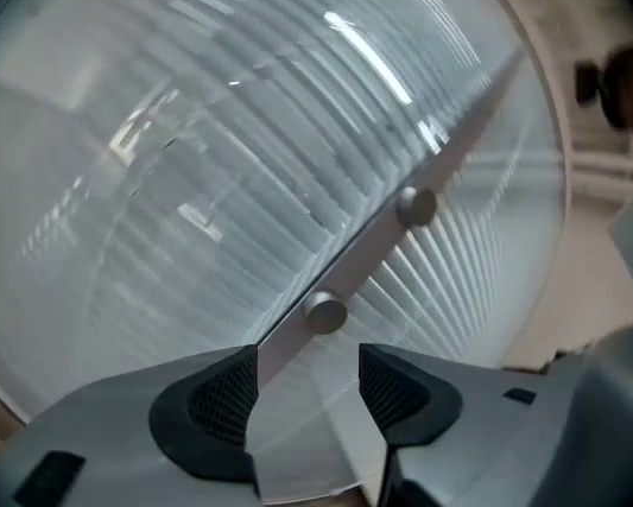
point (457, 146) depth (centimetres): 14.0
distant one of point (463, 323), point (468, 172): point (463, 323)
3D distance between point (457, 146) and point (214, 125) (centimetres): 22.1
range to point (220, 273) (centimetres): 13.8
